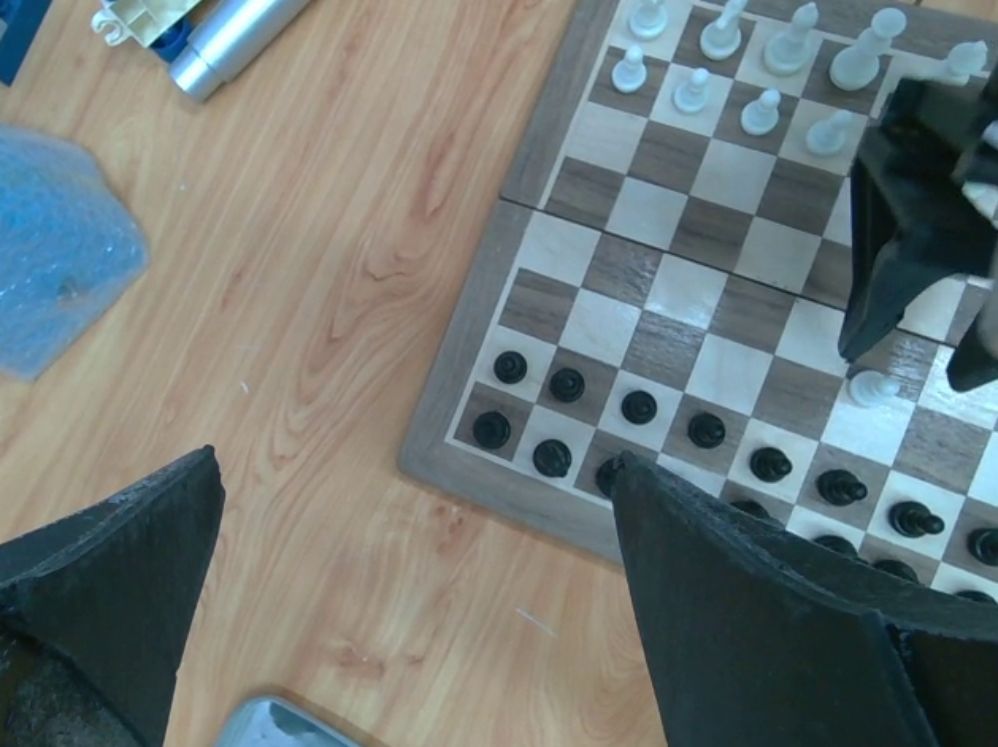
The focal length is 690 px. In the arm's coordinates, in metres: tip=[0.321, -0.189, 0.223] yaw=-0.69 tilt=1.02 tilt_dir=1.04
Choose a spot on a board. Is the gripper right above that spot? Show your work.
Board: pixel (660, 273)
Spot straight below the gripper: (511, 467)
Error right in the picture ≈ 0.071 m
Error up in the picture ≈ 0.091 m
Picture right, in the arm's axes = (cos(yaw), sin(yaw)) = (cos(-0.69), sin(-0.69)) = (0.771, -0.637)
Picture up, in the arm's axes = (-sin(yaw), cos(yaw)) = (0.637, 0.771)
Move = error right × picture right + error up × picture up = 0.071 × (0.771, -0.637) + 0.091 × (0.637, 0.771) = (0.113, 0.025) m
Target = tip + move = (0.321, -0.189) + (0.113, 0.025) = (0.434, -0.164) m
Length of the move = √(0.113² + 0.025²) = 0.116 m
Lined up (within 0.02 m)? 0.116 ≥ 0.02, so no
